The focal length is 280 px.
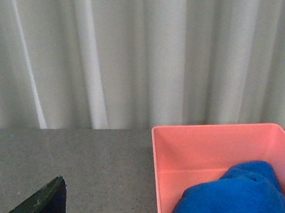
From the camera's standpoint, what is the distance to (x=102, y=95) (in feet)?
2.142

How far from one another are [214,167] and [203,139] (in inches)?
2.80

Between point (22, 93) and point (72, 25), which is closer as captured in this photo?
point (72, 25)

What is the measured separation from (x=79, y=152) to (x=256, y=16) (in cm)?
46.3

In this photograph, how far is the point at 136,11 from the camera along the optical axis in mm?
593

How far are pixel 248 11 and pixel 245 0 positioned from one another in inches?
0.87

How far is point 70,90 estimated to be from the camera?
0.686 m

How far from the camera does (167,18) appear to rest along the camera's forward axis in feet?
1.878

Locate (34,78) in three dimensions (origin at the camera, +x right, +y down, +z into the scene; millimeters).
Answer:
(-243, -61, 634)

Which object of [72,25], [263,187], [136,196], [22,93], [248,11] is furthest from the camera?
[22,93]

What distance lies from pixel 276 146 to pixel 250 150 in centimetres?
5.0

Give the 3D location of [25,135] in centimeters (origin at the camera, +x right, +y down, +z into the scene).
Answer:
(-28.6, 7.2, 67.8)

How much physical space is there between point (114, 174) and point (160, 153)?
100 mm

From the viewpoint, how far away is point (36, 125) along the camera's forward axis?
725 mm

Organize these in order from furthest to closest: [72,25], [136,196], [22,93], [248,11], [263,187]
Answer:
[22,93] → [72,25] → [248,11] → [136,196] → [263,187]

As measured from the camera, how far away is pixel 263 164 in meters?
0.491

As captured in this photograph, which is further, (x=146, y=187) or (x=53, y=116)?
(x=53, y=116)

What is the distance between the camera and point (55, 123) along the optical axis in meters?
0.706

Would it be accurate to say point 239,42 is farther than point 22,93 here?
No

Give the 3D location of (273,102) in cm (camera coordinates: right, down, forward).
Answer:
(32.5, -0.8, 67.1)

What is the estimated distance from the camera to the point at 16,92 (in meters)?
0.694

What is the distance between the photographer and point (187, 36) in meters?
0.596

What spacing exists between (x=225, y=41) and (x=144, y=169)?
1.055 feet
